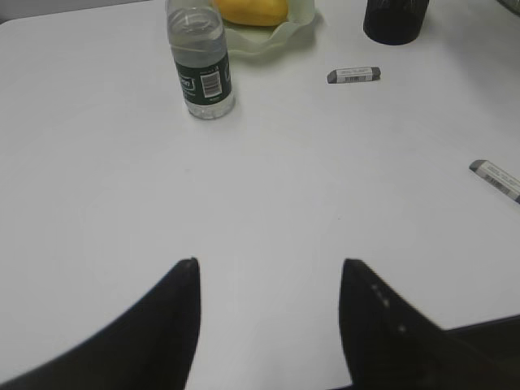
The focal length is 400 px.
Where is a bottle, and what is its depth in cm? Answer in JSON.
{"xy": [196, 28], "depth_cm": 40.1}
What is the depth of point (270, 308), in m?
0.345
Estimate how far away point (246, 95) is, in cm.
50.4
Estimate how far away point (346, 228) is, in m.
0.387
